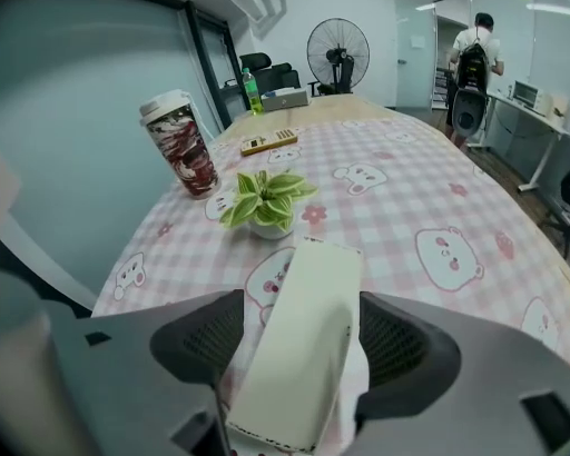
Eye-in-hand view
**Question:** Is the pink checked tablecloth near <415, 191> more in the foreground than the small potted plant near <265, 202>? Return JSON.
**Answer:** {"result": false}

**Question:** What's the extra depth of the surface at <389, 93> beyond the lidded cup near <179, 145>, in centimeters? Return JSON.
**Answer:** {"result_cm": 187.8}

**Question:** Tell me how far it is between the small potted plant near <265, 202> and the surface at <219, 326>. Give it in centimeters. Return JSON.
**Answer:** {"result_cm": 11.5}

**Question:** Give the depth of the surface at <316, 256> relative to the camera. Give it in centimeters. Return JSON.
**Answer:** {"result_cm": 17.1}

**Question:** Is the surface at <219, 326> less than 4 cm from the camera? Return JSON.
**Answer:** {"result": false}

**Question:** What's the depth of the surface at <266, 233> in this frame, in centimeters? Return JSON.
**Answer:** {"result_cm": 20.2}

